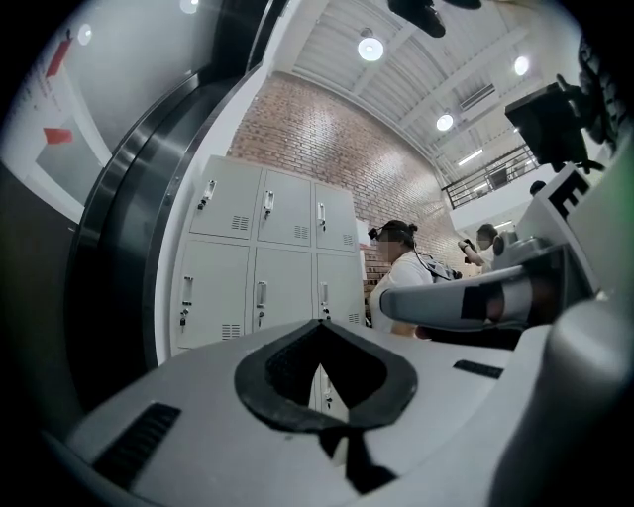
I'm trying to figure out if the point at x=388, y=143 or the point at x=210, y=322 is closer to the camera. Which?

the point at x=210, y=322

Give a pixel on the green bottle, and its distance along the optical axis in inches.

No green bottle in view, so I can't say.

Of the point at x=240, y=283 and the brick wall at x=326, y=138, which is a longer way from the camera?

the brick wall at x=326, y=138

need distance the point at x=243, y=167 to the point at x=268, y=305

roughly 26.9 inches

